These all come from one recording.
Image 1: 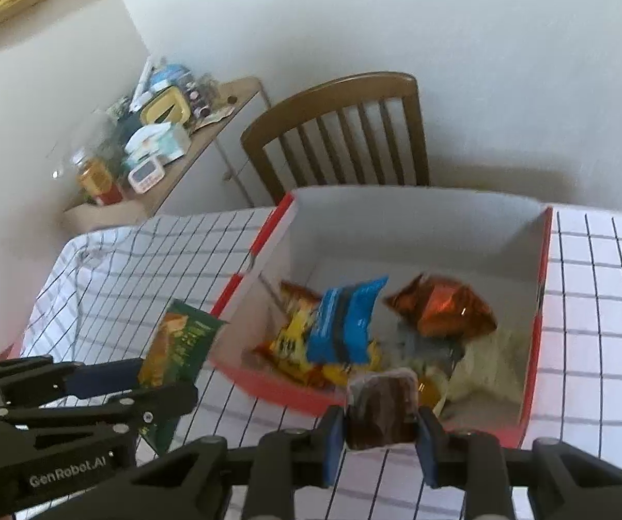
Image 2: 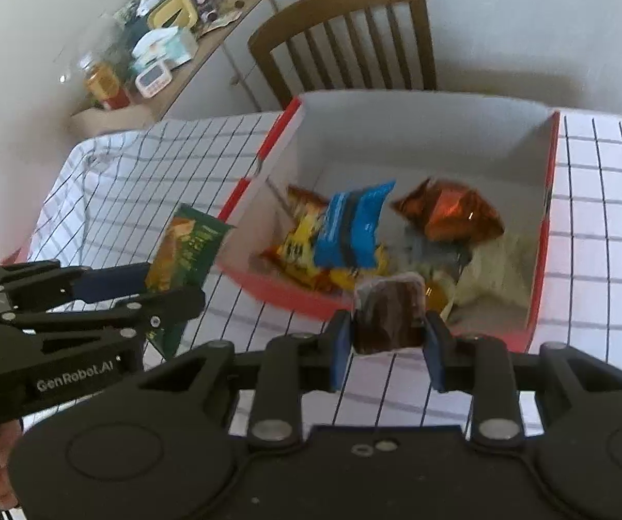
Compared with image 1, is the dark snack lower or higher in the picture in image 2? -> higher
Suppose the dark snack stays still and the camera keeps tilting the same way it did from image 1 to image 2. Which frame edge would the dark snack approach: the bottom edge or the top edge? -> the top edge
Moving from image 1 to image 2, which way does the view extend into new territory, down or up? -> down
